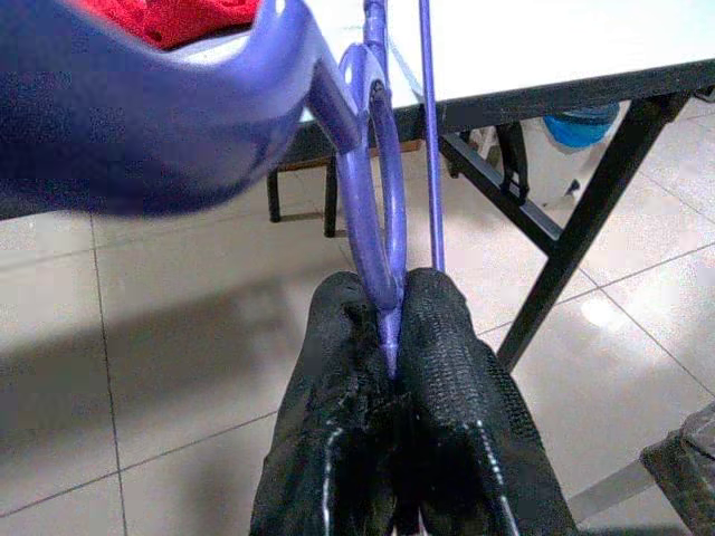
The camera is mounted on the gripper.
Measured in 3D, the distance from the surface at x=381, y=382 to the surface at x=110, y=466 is 33.9 in.
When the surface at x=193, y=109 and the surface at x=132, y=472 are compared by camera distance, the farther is the surface at x=132, y=472.
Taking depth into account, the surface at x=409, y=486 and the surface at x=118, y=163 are 2.1 in apart.
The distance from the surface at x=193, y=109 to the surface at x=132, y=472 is 34.2 in.
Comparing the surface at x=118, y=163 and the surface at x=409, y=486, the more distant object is the surface at x=409, y=486.
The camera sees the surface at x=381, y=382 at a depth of 2.5 in.
